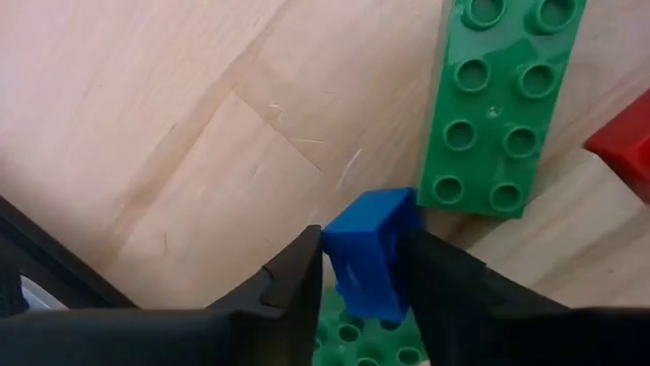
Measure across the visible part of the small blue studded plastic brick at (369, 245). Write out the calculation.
Actual size ~ 4.3 cm
Edges: (358, 318), (378, 190)
Size in pixels = sqrt((378 - 358)**2 + (318 - 190)**2) = 130 px
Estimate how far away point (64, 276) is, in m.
0.15
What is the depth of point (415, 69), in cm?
10.8
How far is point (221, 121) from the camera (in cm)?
12.6
